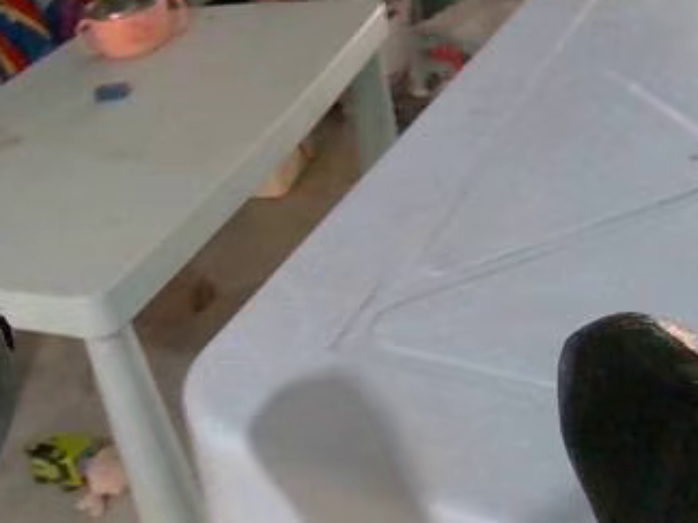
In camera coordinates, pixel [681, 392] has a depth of 8.4 cm.
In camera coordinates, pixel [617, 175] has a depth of 24.7 cm.
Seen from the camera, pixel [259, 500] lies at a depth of 18.1 cm.
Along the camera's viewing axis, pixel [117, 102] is 106.3 cm out.
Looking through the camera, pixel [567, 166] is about 25.5 cm away.
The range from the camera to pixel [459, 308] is 20.7 cm.
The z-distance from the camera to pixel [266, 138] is 93.4 cm.
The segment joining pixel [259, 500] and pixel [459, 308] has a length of 6.4 cm.
